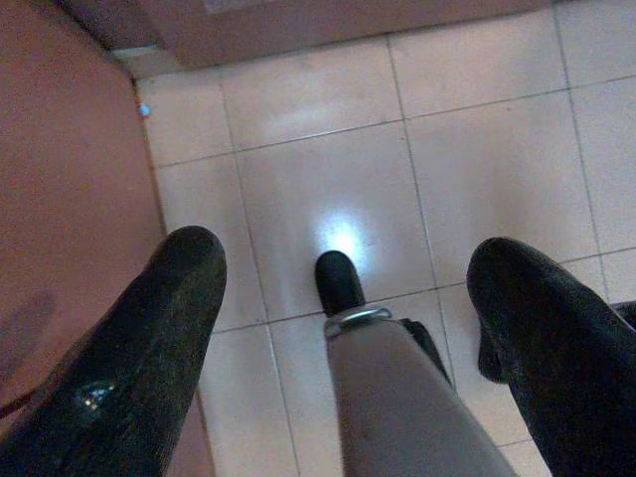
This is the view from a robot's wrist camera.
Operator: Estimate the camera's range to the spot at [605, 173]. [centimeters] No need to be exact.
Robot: The camera is 68 cm from the spot at [605, 173].
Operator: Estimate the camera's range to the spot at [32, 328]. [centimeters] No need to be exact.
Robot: The camera is 33 cm from the spot at [32, 328].
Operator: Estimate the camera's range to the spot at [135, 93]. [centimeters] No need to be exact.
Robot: The camera is 64 cm from the spot at [135, 93].
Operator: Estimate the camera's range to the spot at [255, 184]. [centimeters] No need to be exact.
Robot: The camera is 66 cm from the spot at [255, 184].
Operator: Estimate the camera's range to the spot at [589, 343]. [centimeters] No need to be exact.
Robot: The camera is 6 cm from the spot at [589, 343].
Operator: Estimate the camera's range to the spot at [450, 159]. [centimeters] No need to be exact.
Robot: The camera is 67 cm from the spot at [450, 159].
